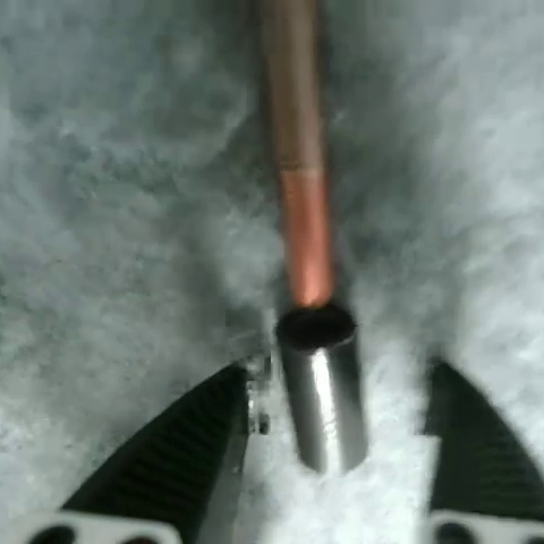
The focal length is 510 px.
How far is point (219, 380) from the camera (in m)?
0.117
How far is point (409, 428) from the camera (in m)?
0.128
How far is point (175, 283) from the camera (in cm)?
11.2
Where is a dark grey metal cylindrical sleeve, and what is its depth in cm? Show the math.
Position in the image: (316, 337)
Endpoints: (288, 396), (361, 384)
Apparent size = √((361 - 288)² + (396 - 384)²) = 74 px
Physical size ≈ 1.7 cm
Distance from the camera = focal length · physical size / apparent size = 510 · 1.7 / 74 = 11.7 cm
